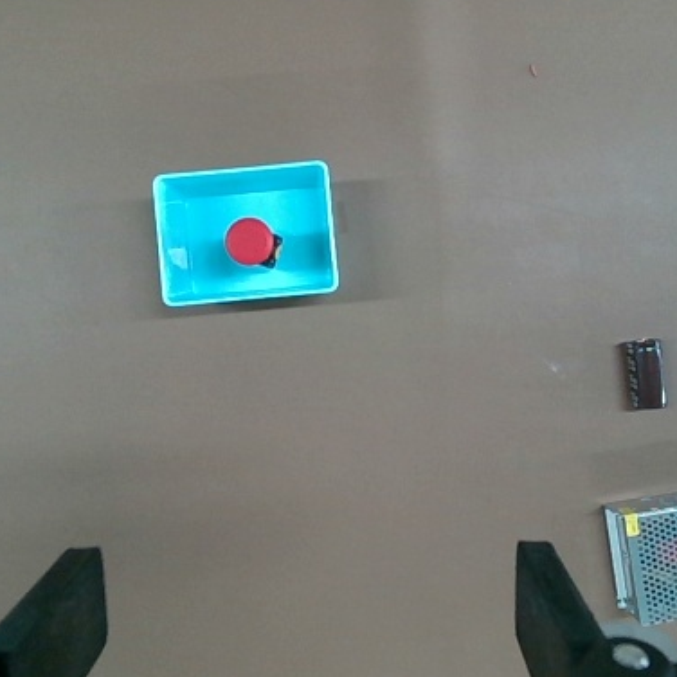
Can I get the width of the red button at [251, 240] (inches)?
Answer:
around 1.7 in
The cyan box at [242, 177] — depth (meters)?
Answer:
around 0.591 m
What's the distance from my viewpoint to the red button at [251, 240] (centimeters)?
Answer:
around 56.0 cm
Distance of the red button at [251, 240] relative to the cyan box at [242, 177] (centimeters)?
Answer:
around 6.5 cm
